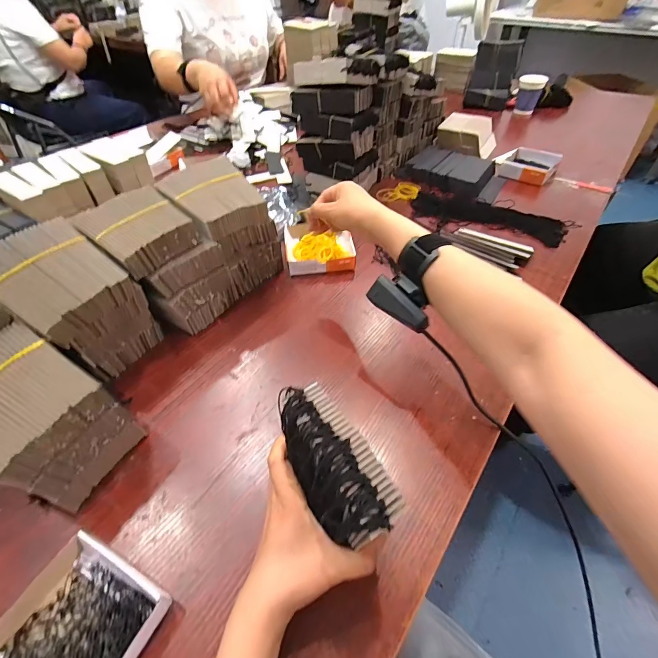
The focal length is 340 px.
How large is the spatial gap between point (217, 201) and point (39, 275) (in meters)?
0.21

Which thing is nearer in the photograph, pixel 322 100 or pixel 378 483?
pixel 378 483

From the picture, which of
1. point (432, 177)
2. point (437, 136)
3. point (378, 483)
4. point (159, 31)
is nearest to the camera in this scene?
point (378, 483)

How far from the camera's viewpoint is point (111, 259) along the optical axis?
37.3 cm

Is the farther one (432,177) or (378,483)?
(432,177)

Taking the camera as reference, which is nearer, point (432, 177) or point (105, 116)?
point (432, 177)

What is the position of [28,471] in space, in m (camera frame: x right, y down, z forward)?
(-0.235, 0.112, 0.269)

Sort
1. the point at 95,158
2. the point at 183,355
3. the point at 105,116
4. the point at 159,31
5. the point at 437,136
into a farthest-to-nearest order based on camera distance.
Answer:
the point at 105,116 > the point at 159,31 > the point at 437,136 > the point at 95,158 > the point at 183,355

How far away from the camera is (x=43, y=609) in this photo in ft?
0.90

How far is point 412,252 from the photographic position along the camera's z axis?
337 mm

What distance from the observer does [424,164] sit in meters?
0.78

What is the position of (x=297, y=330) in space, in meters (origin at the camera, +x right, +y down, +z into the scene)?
(-0.044, 0.002, 0.490)

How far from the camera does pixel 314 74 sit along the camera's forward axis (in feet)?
2.04

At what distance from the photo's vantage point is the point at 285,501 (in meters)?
0.26

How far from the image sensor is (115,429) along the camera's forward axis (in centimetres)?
33.3

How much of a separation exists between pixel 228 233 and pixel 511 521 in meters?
1.01

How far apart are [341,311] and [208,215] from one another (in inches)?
8.73

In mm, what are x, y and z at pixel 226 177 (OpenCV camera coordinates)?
(-147, -216, 491)

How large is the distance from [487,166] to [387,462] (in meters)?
0.75

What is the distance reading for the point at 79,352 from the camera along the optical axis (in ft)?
1.23

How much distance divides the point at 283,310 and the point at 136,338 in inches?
7.73

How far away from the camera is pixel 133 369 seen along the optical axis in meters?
0.43

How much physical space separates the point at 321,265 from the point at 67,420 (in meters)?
0.38
